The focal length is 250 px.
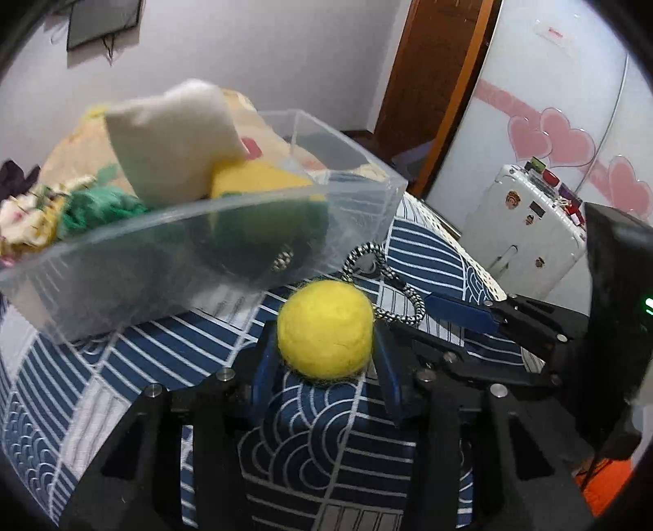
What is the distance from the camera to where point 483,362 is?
0.15 metres

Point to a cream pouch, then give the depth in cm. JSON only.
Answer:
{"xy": [172, 139], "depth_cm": 8.3}

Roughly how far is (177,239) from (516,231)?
0.79 m

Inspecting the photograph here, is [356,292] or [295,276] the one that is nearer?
[356,292]

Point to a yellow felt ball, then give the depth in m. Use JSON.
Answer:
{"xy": [325, 328], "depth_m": 0.101}

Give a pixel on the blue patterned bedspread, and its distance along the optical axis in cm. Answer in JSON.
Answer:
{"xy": [327, 441], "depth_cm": 10.3}

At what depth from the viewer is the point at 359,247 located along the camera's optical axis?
160 mm

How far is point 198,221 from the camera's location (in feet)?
0.30

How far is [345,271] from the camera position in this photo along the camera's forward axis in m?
0.16

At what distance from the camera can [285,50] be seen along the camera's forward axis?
1.12 meters

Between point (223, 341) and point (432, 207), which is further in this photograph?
point (432, 207)

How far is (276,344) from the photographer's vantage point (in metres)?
0.11

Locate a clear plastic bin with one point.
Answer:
(196, 245)

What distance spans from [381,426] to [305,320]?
2.93 inches

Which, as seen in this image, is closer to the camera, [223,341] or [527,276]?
[223,341]

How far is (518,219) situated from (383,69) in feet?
6.12

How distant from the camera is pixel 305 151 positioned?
8.85 inches

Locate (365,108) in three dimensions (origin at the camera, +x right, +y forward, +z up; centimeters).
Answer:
(34.5, 191.5, 138.2)

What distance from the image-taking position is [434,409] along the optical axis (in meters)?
0.06

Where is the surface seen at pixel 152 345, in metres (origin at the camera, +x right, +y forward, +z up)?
(-0.101, 0.113, -0.047)

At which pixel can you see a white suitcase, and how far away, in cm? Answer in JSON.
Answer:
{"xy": [527, 221], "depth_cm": 53.8}

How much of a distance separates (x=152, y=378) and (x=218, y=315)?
5.7cm
